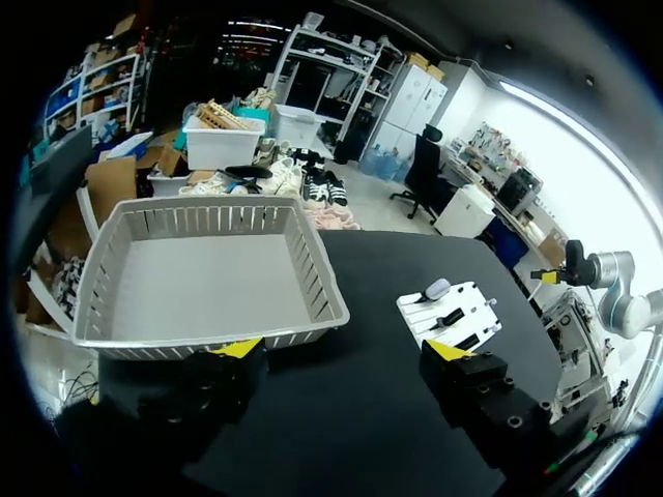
I'd like the distance from the camera to the spot at 289,388. Answer in millimeters. Leave out the unit.
226
Compute the depth of the spot at 461,119 in camera coordinates. Answer in millimeters. Leave out the unit.
2870
How far into the scene is the spot at 374,260, counting from the camera? Answer in millimeters. Leave out the unit.
453
Estimate how far from the lens the spot at 391,152 is. Answer in millimeters. Leave out the unit.
3052
